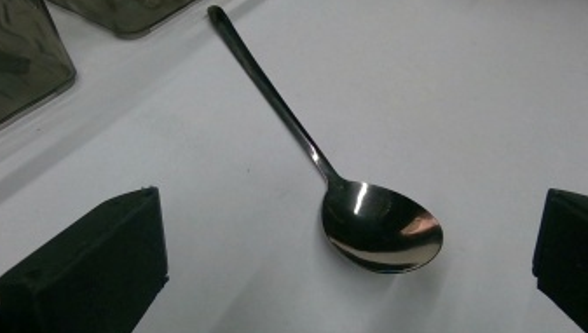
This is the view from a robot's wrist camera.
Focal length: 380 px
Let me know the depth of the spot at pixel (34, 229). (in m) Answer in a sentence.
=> The depth is 0.137 m.
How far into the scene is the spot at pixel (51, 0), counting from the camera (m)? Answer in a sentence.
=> I'd say 0.218 m.
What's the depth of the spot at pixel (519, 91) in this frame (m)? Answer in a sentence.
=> I'd say 0.204 m.
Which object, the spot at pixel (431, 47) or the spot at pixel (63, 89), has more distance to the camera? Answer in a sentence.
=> The spot at pixel (431, 47), it's more distant.
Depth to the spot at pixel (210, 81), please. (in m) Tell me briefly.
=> 0.191 m, roughly.
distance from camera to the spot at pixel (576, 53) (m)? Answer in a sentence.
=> It's 0.232 m away.
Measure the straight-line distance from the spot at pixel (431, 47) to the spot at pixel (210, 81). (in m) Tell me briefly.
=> About 0.131 m.
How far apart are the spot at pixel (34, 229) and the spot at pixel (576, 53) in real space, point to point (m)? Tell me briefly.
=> About 0.303 m, straight-line.
